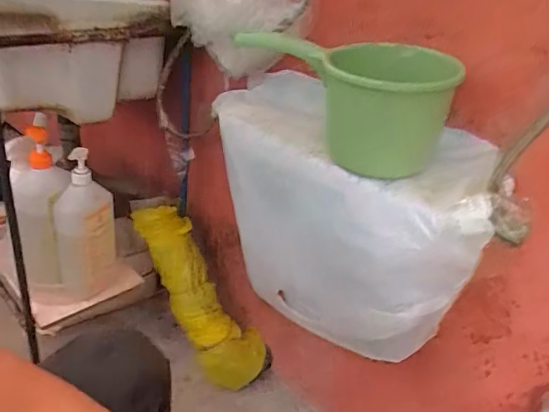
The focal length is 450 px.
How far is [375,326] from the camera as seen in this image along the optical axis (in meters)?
0.608

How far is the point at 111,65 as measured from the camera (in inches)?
28.19

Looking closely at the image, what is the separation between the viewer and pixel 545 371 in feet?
1.862

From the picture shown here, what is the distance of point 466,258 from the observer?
1.682ft

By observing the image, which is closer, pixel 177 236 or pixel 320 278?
pixel 320 278

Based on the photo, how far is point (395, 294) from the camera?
0.559m

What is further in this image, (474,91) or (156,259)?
(156,259)

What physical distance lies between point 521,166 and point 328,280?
27.0 centimetres

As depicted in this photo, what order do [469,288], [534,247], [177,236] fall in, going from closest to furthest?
[534,247] → [469,288] → [177,236]

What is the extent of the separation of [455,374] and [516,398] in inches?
3.77

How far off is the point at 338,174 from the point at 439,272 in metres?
0.166

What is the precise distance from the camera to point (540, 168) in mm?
479

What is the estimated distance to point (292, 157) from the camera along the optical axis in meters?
0.563

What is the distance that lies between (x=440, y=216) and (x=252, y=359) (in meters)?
0.573

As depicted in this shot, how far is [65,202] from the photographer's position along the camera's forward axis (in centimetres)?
74.6

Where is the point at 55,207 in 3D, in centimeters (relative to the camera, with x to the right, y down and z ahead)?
(-36.6, 0.2, 75.1)

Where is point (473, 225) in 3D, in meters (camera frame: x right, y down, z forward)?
(0.204, 0.020, 0.460)

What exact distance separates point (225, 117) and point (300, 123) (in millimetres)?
115

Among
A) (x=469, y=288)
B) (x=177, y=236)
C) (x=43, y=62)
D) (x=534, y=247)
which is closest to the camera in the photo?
(x=534, y=247)

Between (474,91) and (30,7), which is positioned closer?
(474,91)

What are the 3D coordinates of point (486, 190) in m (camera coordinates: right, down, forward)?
(0.217, -0.016, 0.460)

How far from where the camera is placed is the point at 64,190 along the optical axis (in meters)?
0.751

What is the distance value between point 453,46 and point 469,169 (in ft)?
0.485
